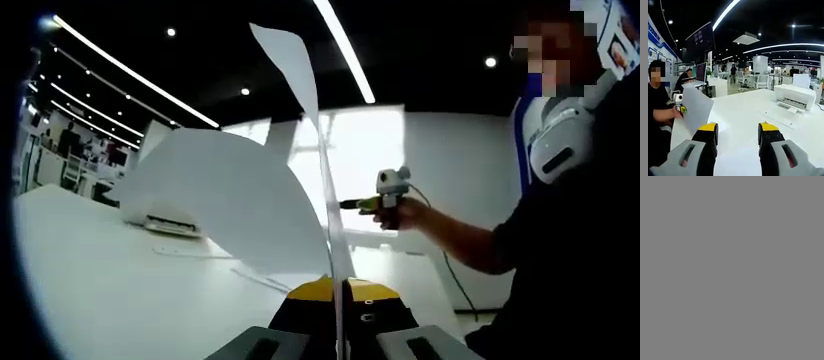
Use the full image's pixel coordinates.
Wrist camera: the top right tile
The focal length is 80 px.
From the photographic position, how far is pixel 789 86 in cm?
61.5

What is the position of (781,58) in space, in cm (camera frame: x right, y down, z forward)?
(343.4, -225.3, 479.7)

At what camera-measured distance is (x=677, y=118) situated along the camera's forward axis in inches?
14.90

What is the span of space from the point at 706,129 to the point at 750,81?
13.434 feet

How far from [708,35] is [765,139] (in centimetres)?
91.4

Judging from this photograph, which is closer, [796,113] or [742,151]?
[742,151]

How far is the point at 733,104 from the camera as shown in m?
0.645

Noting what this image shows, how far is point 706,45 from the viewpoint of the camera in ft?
2.355

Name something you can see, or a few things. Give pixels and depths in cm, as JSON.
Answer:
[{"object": "white printer", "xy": [794, 96], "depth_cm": 52.3}, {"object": "white table", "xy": [741, 110], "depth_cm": 54.9}]

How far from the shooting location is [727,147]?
0.236 metres

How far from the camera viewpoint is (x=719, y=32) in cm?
266.0

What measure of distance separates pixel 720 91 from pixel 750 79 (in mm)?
2198

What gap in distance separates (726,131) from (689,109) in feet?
0.670

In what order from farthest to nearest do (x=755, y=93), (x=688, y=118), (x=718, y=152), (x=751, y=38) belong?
(x=751, y=38) → (x=755, y=93) → (x=688, y=118) → (x=718, y=152)

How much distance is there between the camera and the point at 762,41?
354.2 cm

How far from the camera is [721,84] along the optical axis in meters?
2.295

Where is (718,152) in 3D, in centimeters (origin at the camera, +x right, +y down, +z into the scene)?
(-6.8, 23.7, 20.8)

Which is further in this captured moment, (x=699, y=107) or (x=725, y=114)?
(x=725, y=114)
